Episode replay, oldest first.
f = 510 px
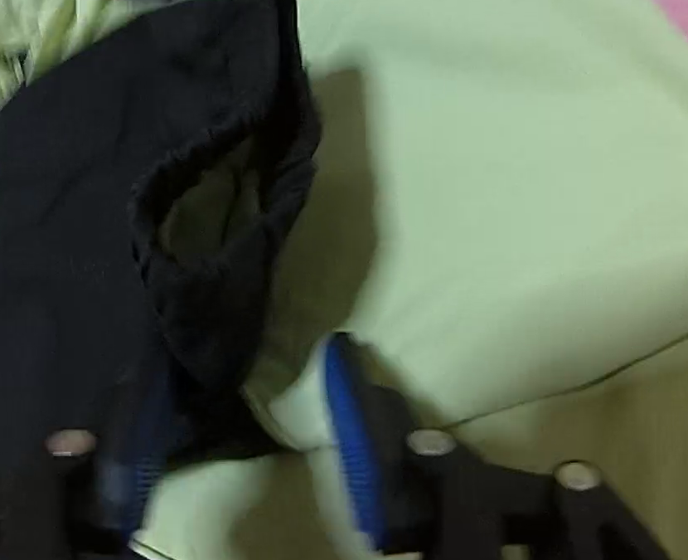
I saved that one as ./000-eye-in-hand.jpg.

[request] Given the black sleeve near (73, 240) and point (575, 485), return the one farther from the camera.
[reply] It's the black sleeve near (73, 240).
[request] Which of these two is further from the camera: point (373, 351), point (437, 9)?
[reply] Probably point (437, 9).
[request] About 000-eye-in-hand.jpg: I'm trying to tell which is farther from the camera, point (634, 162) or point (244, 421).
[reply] My answer is point (244, 421).
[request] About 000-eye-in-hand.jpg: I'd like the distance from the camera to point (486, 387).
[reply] That's 11 cm.
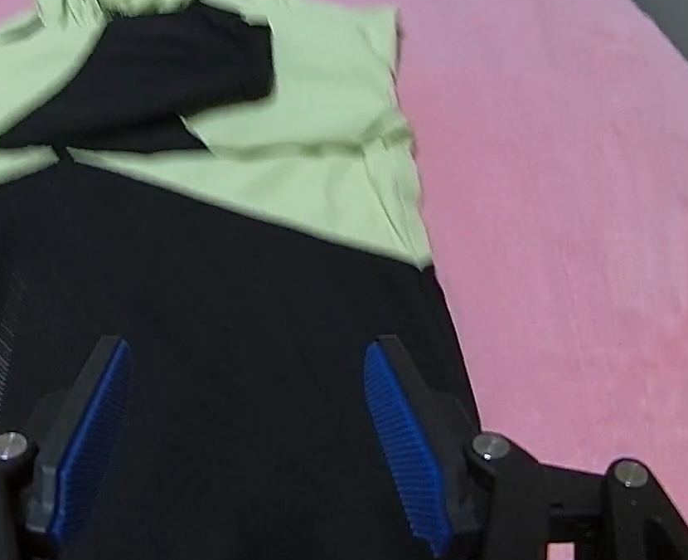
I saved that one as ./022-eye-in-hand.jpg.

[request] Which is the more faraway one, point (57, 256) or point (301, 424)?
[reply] My answer is point (57, 256).
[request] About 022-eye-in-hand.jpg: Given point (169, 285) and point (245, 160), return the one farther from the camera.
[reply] I think point (245, 160).
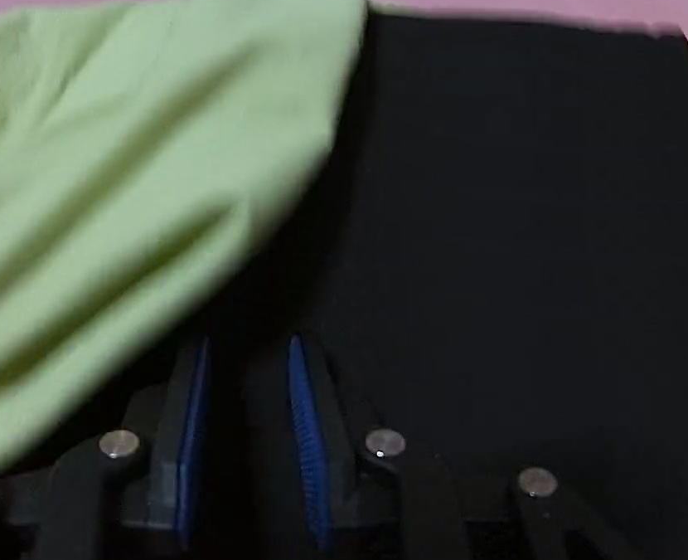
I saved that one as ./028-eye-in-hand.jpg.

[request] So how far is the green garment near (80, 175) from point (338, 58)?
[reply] Roughly 9 cm.
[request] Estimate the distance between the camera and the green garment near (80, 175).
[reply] Its depth is about 13 cm.
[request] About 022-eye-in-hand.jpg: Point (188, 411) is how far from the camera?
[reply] Somewhere near 26 cm.
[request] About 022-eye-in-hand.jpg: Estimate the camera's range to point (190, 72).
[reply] Roughly 40 cm from the viewpoint.
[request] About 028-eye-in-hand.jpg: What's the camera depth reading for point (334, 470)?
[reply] It's roughly 8 cm from the lens.
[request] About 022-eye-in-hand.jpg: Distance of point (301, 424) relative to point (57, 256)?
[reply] 20 cm or so.
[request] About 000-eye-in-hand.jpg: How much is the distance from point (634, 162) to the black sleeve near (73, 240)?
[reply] roughly 19 cm
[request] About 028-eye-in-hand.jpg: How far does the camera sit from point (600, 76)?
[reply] About 17 cm.
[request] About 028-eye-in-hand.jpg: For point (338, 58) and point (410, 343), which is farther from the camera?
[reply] Point (338, 58) lies farther out.
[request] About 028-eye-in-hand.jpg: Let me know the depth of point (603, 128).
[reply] Approximately 16 cm.
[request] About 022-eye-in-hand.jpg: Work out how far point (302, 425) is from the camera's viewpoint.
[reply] Approximately 26 cm.
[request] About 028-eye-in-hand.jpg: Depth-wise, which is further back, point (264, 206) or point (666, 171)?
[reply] Point (666, 171), by depth.
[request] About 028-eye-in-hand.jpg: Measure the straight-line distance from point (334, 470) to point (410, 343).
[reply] 6 cm or so.
